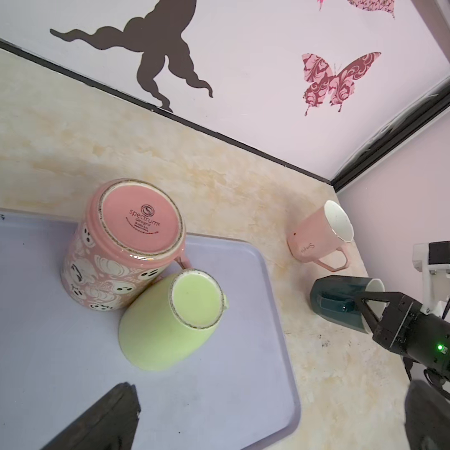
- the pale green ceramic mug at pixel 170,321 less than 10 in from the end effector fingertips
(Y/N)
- Y
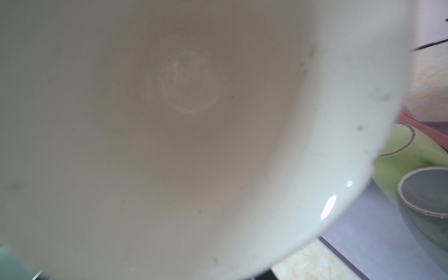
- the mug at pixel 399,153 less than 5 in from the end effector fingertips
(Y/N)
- N
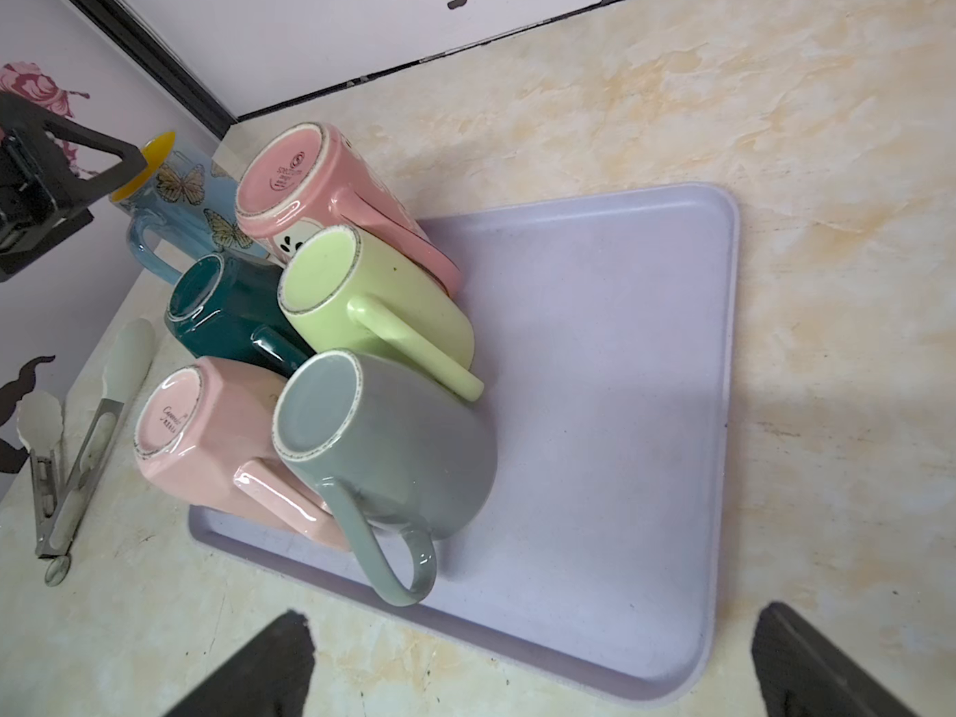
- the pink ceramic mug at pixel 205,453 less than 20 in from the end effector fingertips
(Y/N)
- Y
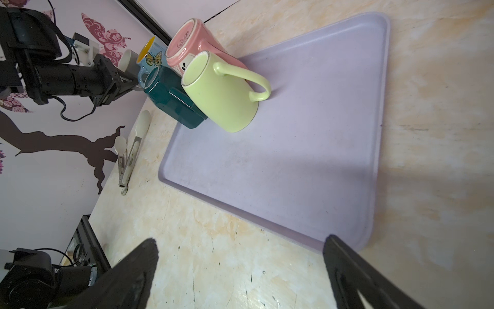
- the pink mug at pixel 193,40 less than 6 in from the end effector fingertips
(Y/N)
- N
